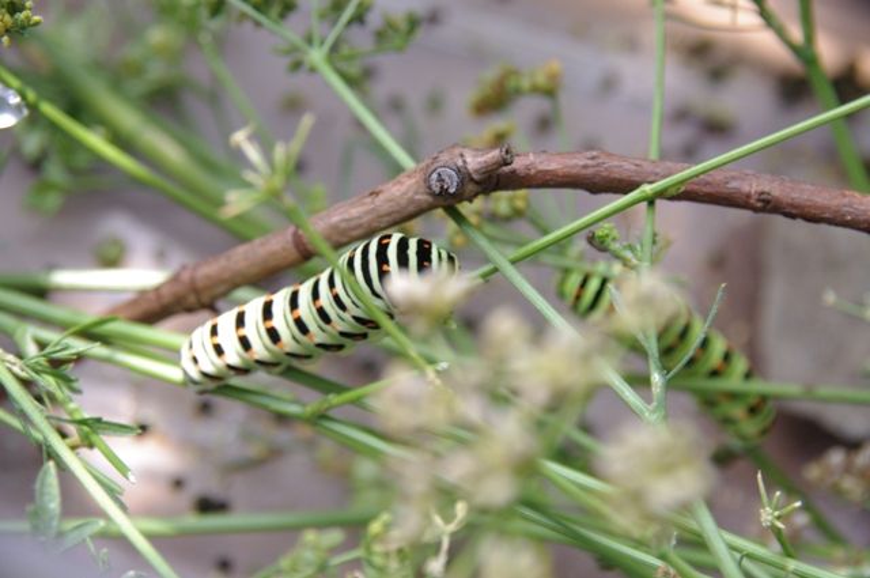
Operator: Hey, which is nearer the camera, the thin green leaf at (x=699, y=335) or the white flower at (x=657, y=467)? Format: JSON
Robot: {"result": "white flower"}
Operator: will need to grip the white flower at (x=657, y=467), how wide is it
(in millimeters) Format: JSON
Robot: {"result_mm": 13}
